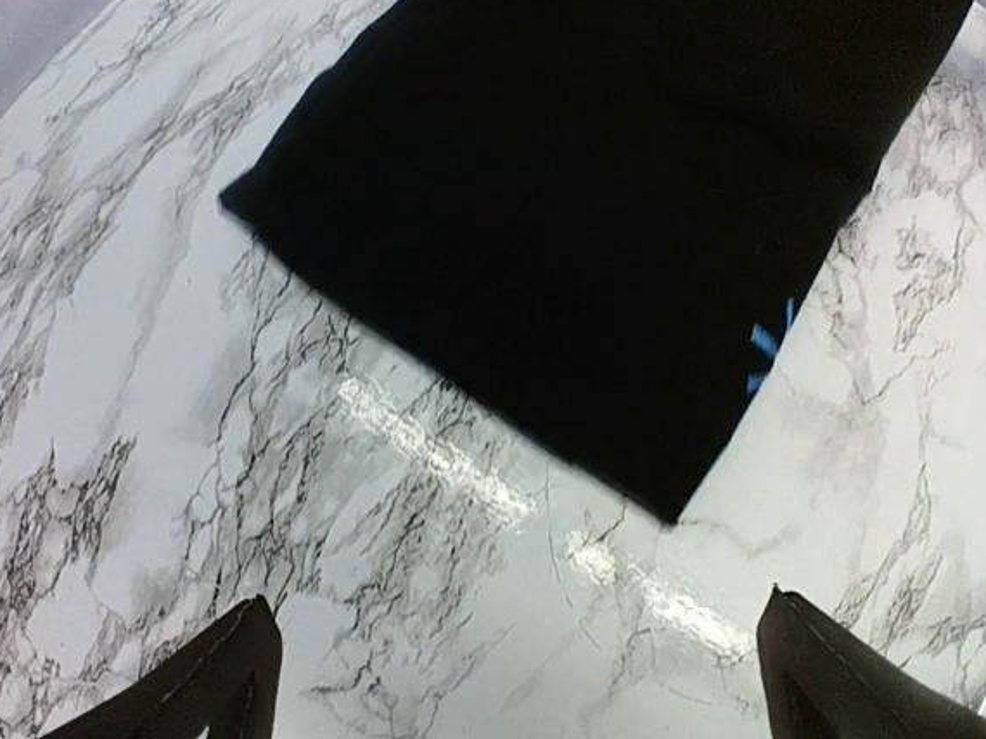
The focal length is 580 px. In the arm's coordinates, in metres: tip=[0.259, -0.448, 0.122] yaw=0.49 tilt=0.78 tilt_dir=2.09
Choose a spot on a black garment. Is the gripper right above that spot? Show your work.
Black garment: pixel (582, 167)
Going straight down, the gripper lands at: (528, 589)
Offset right in the picture ≈ 0.024 m
Offset up in the picture ≈ 0.165 m
Picture right, in the arm's axes = (cos(yaw), sin(yaw)) = (cos(0.49), sin(0.49)) = (0.882, 0.471)
Picture up, in the arm's axes = (-sin(yaw), cos(yaw)) = (-0.471, 0.882)
Move = offset right * picture right + offset up * picture up = 0.024 * (0.882, 0.471) + 0.165 * (-0.471, 0.882) = (-0.057, 0.157) m
Goal = tip + move = (0.259, -0.448) + (-0.057, 0.157) = (0.202, -0.291) m
Distance to move = sqrt((-0.057)^2 + 0.157^2) = 0.167 m
Lined up (within 0.02 m)? 0.167 >= 0.02, so no
